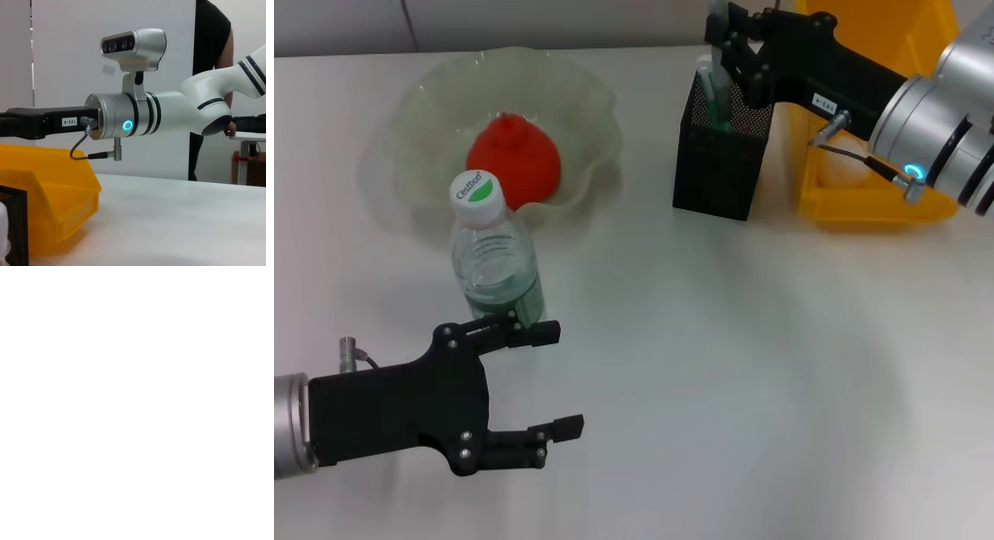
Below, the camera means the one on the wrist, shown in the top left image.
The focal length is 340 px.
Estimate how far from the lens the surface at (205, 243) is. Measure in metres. Roughly 0.496m
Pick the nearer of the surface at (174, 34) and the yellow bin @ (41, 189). The yellow bin @ (41, 189)
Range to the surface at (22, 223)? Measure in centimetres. Roughly 37.3cm
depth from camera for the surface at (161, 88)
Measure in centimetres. Roughly 81.7cm
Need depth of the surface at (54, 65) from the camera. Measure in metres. Roughly 0.855m
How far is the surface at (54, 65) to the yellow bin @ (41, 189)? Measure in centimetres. Roughly 50.8cm
